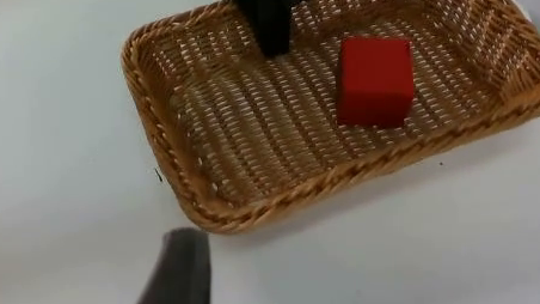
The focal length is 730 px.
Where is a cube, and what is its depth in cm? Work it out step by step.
Position in the image: (376, 80)
Edges: (374, 126), (377, 37)
Apparent size = √((377 − 374)² + (126 − 37)²) = 89 px
True size ≈ 7.5 cm
Distance = focal length × true size ÷ apparent size = 730 × 7.5 ÷ 89 = 61.5 cm
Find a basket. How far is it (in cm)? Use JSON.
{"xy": [185, 131], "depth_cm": 62.6}
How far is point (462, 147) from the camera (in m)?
0.663
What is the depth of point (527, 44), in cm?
59.5
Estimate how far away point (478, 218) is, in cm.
61.8
